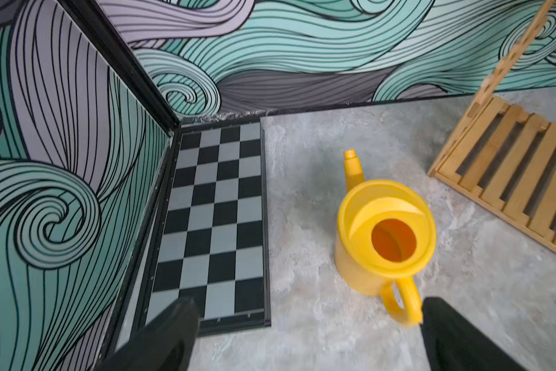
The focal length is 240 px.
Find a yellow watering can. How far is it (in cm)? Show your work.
Position in the image: (380, 220)
Edge pixels: (338, 233), (435, 243)
Apparent size = sqrt((435 - 338)^2 + (243 - 233)^2) = 98 px
Physical size ≈ 9.0 cm
Depth = focal length * physical size / apparent size = 240 * 9.0 / 98 = 22.0 cm
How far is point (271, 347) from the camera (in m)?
0.29
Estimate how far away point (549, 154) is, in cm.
37.3
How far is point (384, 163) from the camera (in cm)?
40.3
